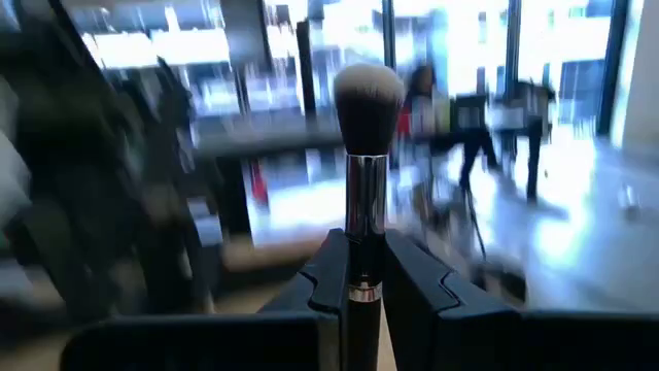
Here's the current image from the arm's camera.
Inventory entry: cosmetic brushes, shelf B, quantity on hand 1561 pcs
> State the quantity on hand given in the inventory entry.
1561 pcs
> is point (598, 280) more distant from the lens than the silver ferrule at (362, 294)
Reply YES or NO.
YES
> How much greater is the camera distance to point (481, 179) than to point (476, 96), in feet?
about 2.7 ft
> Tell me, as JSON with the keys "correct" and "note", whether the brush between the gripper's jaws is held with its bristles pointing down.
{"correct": false, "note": "The bristles point up, not down."}
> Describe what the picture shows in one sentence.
A black gripper holds a makeup brush with a shiny silver ferrule upright in front of a blurry room with large, bright windows.
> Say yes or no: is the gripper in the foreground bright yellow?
No, it's black.
> How far into the scene is the makeup brush at (368, 98), counting from the camera, in feet?
about 0.3 ft
